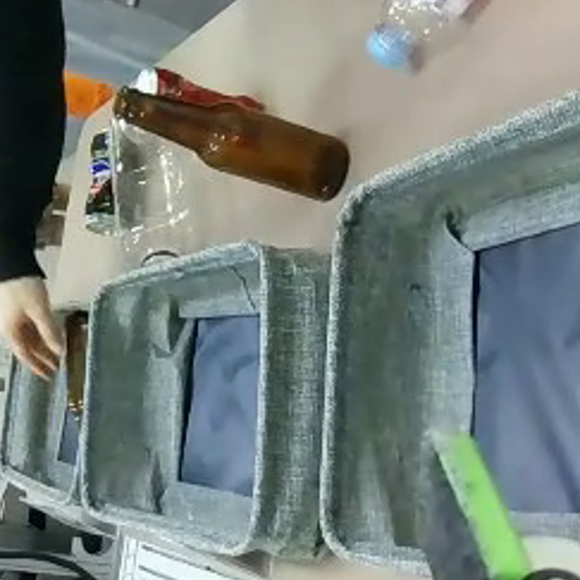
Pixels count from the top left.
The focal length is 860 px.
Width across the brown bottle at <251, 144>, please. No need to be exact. roughly 0.05 m
